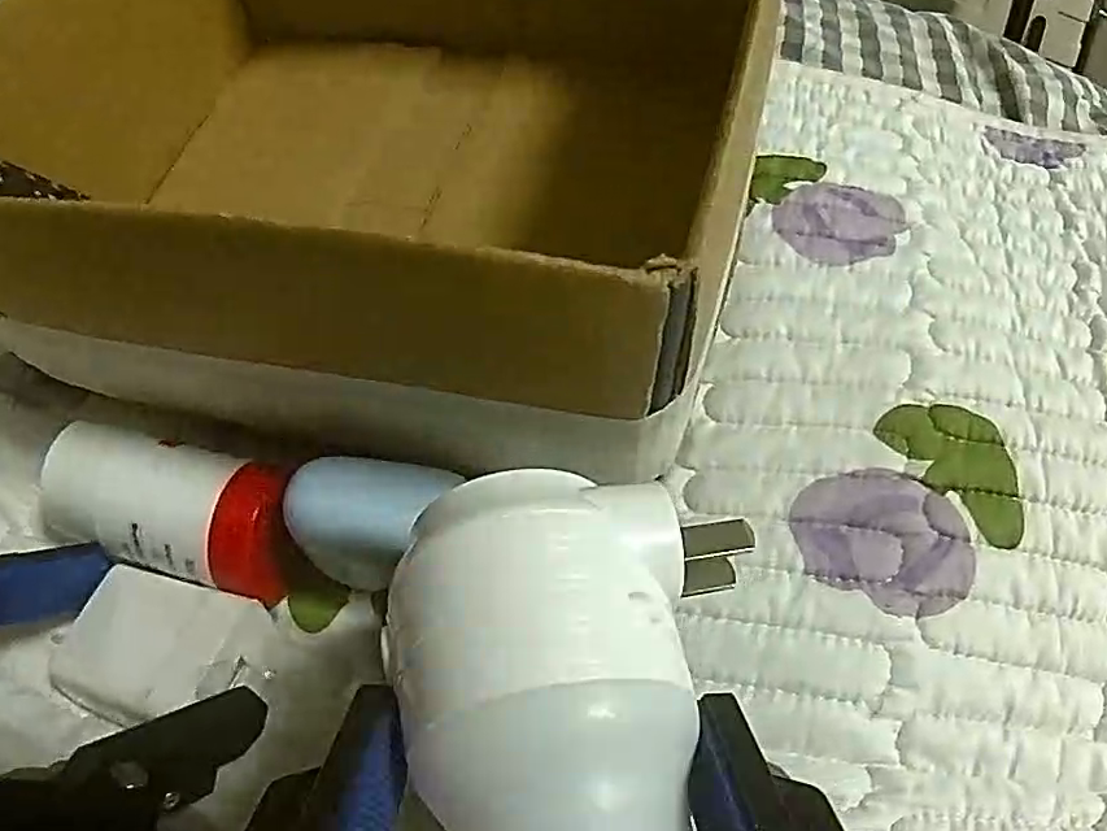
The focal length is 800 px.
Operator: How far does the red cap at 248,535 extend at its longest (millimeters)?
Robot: About 32 millimeters, I think.
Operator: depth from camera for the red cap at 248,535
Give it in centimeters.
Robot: Approximately 17.9 centimeters.
